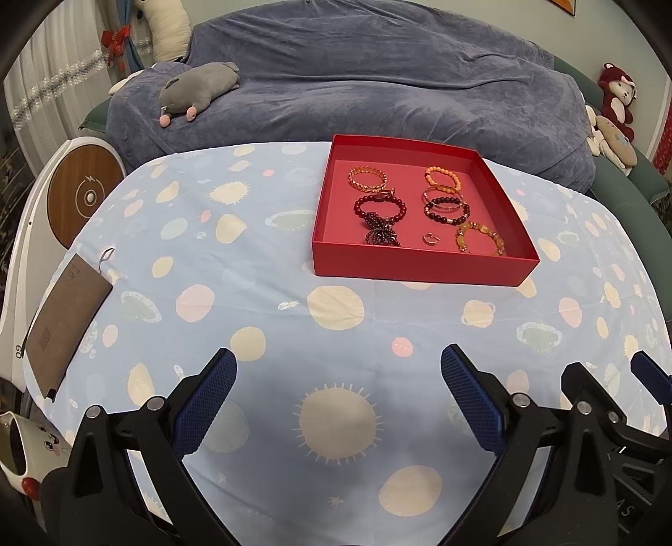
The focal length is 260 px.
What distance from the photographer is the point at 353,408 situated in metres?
0.187

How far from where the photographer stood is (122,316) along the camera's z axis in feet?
0.748

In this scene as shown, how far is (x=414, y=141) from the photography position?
0.359 m

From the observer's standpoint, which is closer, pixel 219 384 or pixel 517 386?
pixel 219 384

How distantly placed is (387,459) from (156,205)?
1.554 feet

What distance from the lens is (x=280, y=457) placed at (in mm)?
161

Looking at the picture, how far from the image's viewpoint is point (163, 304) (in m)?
0.240

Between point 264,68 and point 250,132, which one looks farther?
point 264,68

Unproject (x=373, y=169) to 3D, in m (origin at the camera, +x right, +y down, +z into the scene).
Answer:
(0.056, -0.159, 0.374)

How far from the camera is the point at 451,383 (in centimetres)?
9.8

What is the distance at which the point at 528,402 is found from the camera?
0.061 metres

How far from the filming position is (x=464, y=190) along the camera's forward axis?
358 millimetres

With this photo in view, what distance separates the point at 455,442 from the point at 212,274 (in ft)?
0.959

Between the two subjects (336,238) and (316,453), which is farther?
(336,238)

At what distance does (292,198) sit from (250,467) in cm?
31.9

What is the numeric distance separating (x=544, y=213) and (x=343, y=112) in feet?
2.221

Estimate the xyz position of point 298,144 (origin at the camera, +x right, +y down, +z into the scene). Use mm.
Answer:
(-73, -244, 446)

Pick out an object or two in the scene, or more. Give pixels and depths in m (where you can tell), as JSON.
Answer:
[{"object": "dark beaded bow", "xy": [381, 234], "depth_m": 0.290}, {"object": "white mug", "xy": [21, 450]}, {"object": "small ring", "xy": [429, 238]}, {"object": "yellow stone bracelet", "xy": [479, 237]}, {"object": "brown card", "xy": [65, 319]}, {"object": "orange bead bracelet", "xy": [442, 177]}]
